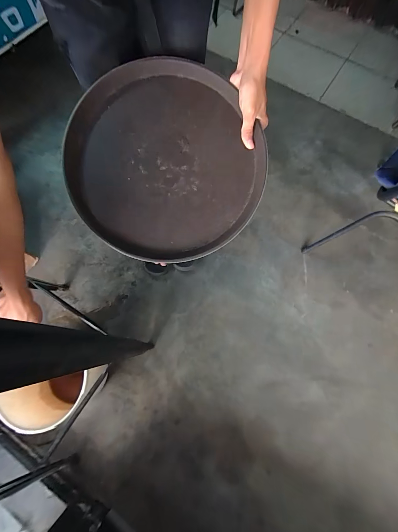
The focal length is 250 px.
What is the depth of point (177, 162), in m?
0.421
